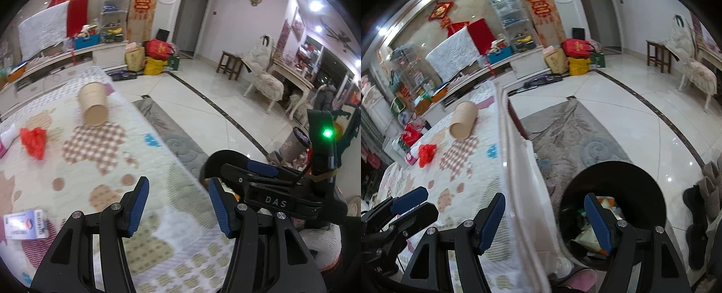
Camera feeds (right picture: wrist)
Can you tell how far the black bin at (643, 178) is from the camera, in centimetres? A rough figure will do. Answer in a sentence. The black bin at (643, 178) sits about 23 cm away.
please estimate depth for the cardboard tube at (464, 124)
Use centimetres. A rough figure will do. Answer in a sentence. It's roughly 28 cm from the lens.
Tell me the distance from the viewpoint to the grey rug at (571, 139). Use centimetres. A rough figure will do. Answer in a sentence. It's 90 cm away.
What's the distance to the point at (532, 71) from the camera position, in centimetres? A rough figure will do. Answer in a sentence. It's roughly 151 cm from the lens.
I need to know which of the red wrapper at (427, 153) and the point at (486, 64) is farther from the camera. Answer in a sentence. I think the point at (486, 64).
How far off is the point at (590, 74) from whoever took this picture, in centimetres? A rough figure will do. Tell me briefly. About 148 cm from the camera.
